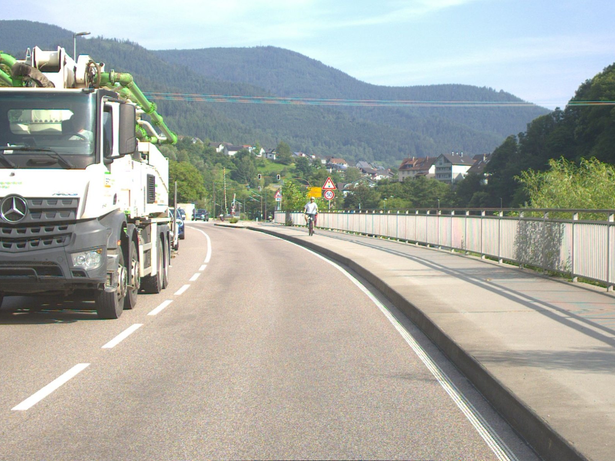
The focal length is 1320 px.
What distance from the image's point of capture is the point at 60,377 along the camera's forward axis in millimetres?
12046

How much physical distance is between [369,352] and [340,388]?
2.87 meters

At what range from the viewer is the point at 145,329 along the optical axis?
55.0 ft

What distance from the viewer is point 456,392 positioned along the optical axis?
10912 mm

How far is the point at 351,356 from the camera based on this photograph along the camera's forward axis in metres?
13.6

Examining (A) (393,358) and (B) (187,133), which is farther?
(B) (187,133)

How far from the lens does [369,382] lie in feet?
38.0

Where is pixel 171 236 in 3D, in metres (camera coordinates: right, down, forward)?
(-2.44, 0.11, 23.57)

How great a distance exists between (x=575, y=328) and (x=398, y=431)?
5616 mm

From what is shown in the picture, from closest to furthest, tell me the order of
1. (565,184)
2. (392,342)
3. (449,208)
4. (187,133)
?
(392,342), (565,184), (187,133), (449,208)

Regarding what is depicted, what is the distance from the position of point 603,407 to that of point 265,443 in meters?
2.24

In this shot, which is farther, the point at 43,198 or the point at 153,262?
the point at 153,262

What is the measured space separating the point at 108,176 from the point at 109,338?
2.83 meters

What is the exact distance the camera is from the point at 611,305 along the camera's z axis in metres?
16.9

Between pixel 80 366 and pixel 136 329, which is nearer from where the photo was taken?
pixel 80 366

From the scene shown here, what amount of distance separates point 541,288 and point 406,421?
11.5 m

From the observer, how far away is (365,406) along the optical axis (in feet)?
33.3

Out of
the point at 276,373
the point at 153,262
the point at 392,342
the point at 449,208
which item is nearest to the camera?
the point at 276,373

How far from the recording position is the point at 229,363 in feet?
42.5

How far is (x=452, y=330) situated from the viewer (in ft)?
46.6

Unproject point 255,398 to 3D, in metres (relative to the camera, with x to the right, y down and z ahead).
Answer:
(-0.42, 1.34, 10.62)

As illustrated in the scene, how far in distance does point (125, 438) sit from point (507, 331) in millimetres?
6145

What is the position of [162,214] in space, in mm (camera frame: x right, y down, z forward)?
(-2452, -264, 22320)
